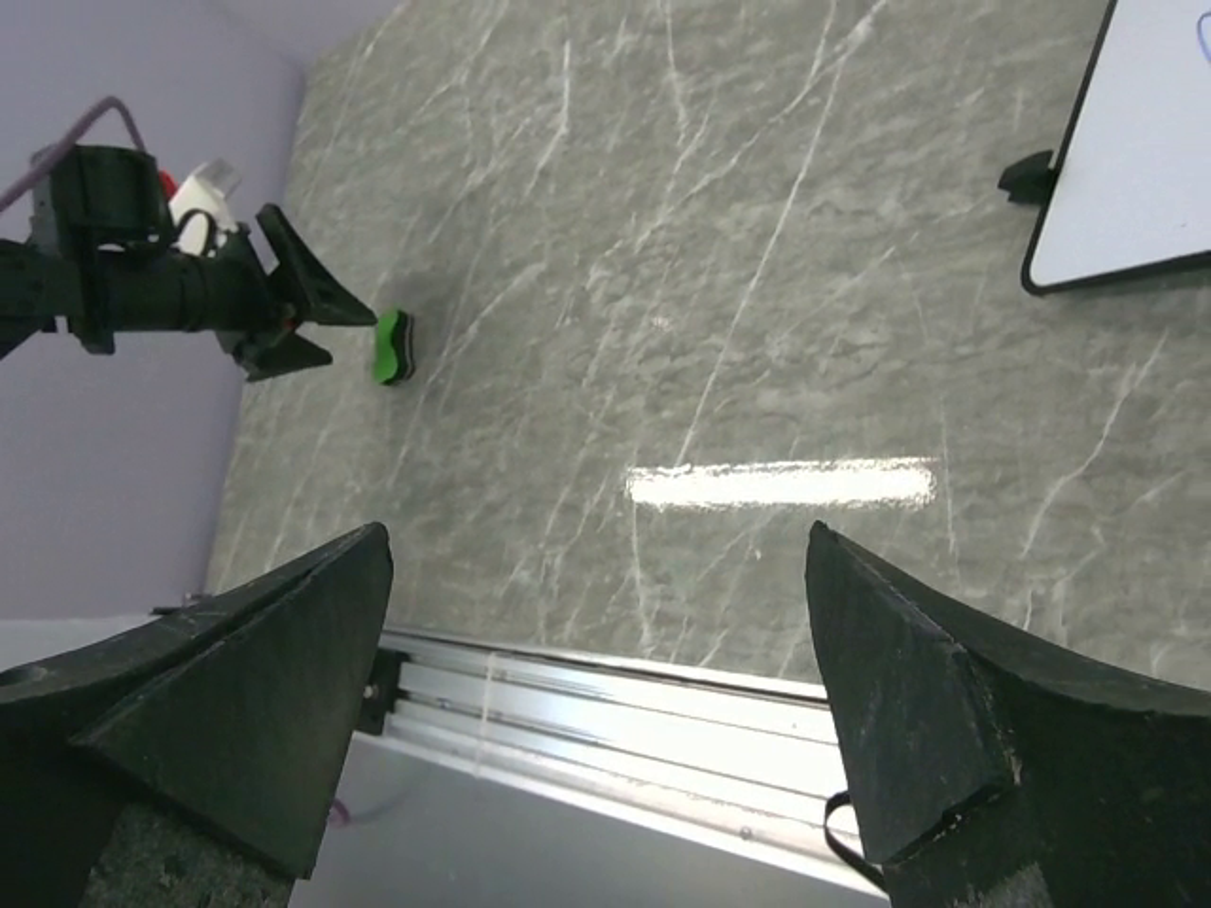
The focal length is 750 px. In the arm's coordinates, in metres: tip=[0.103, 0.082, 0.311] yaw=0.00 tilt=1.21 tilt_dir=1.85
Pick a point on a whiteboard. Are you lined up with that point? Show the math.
Whiteboard: pixel (1128, 209)
Where the gripper would land if it went straight down: (963, 601)
Error right in the image: about 0.099 m
Error up in the image: about 0.168 m
Image right, in the arm's axes = (cos(yaw), sin(yaw)) = (cos(0.00), sin(0.00)) = (1.000, 0.000)
Image up, in the arm's axes = (-sin(yaw), cos(yaw)) = (0.000, 1.000)
Move = error right * image right + error up * image up = 0.099 * (1.000, 0.000) + 0.168 * (0.000, 1.000) = (0.099, 0.168) m
New position = tip + move = (0.103, 0.082) + (0.099, 0.168) = (0.202, 0.250) m
Length of the move = sqrt(0.099^2 + 0.168^2) = 0.195 m
Lined up (within 0.02 m)? 0.195 >= 0.02, so no
